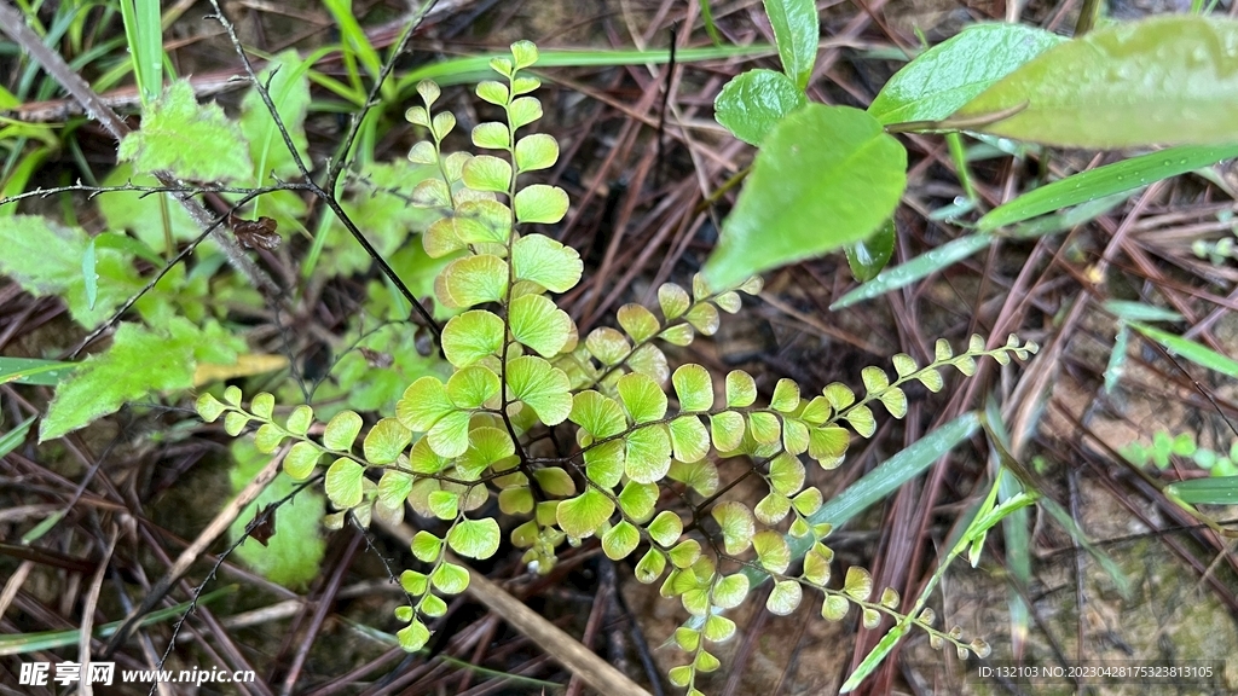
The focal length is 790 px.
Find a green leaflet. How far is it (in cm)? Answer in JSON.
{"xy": [810, 193], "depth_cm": 13.6}
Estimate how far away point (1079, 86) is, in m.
0.141
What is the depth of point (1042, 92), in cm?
14.3
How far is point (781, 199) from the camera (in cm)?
13.2
